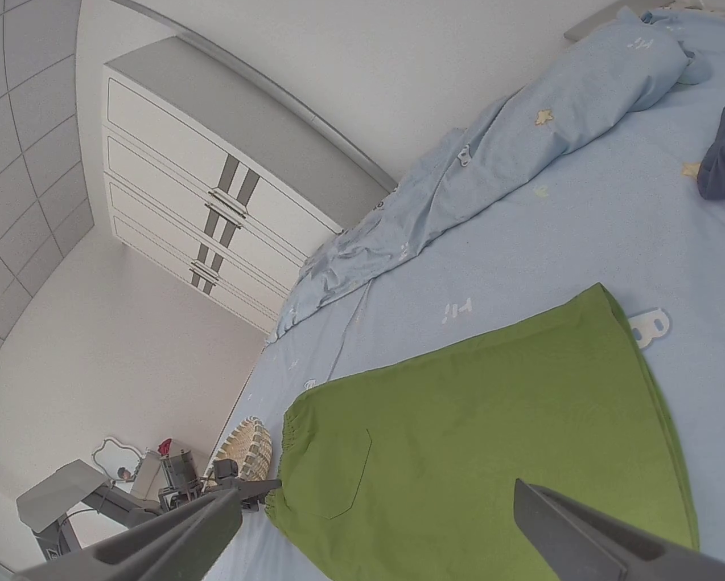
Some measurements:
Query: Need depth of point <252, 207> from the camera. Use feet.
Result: Around 4.9 feet.
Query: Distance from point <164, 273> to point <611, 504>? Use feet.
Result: I get 10.4 feet.
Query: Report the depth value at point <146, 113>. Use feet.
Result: That's 3.8 feet.
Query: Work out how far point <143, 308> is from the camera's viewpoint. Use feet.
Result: Roughly 8.2 feet.
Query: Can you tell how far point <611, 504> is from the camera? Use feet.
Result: Around 0.4 feet.
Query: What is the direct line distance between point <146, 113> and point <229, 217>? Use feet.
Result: They're about 2.3 feet apart.
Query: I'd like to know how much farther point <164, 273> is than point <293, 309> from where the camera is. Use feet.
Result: Around 4.7 feet, I think.
